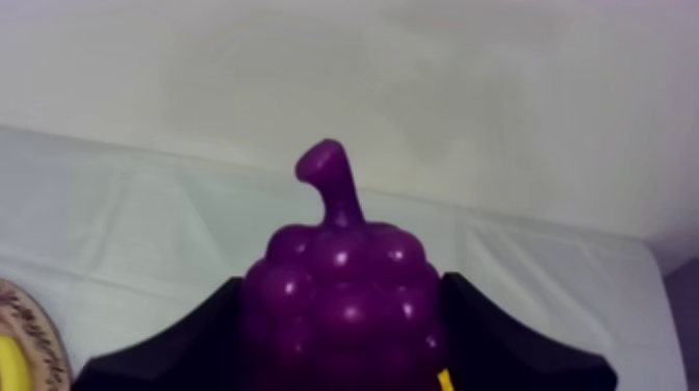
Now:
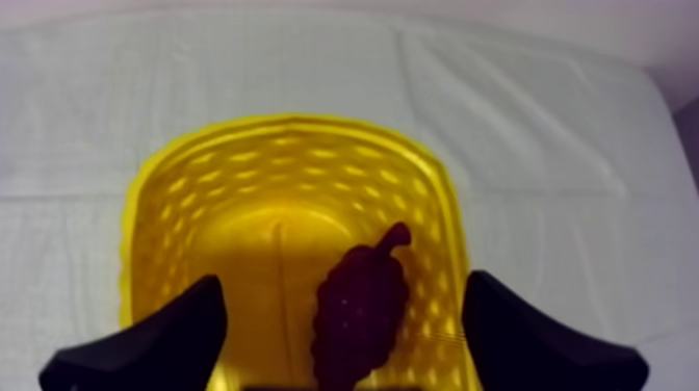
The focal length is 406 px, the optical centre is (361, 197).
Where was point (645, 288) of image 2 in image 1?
out of view
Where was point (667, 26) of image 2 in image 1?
[667, 208]
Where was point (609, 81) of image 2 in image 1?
[613, 258]
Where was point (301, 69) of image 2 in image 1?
hidden
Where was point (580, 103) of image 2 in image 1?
[587, 279]
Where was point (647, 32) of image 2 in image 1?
[650, 215]
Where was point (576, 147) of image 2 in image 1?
[579, 314]
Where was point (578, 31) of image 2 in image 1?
[593, 219]
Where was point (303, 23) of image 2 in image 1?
[393, 209]
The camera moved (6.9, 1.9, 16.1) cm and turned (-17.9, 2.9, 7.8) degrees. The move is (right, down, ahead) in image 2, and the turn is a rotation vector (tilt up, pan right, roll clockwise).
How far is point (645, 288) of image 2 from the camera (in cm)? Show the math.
In image 1: out of view, so can't triangulate
Depth by eye ~ 38.8 cm
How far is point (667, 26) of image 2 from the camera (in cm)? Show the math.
In image 1: (667, 208)
Lens distortion: too large to triangulate
Depth by eye ~ 47.3 cm
